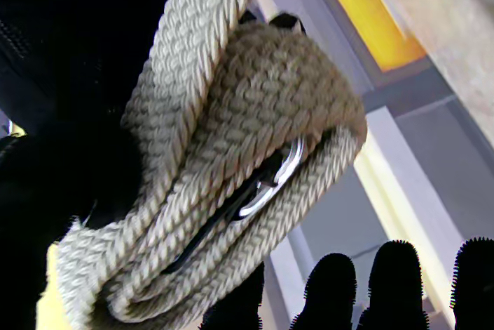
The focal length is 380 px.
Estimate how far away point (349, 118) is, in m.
0.11
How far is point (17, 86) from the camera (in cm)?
10.9
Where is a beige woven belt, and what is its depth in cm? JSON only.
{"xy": [242, 95], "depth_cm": 9.6}
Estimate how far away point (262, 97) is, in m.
0.10
